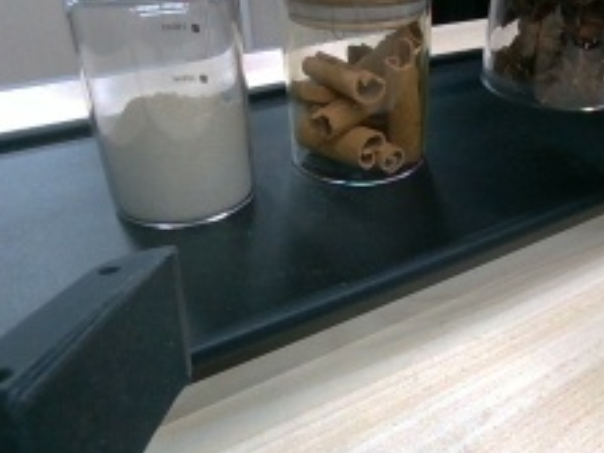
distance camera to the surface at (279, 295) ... 8 inches
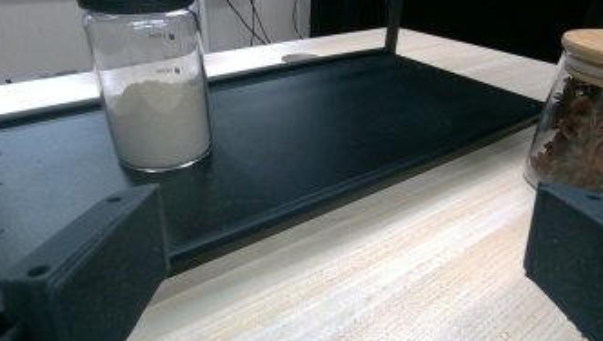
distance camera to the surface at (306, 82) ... 15 inches
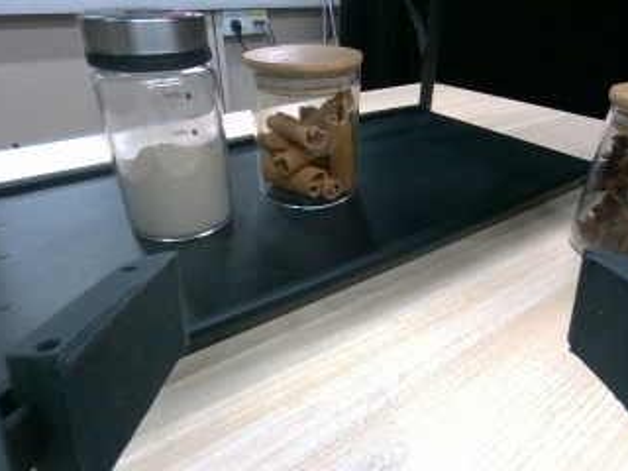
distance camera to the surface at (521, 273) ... 9 inches
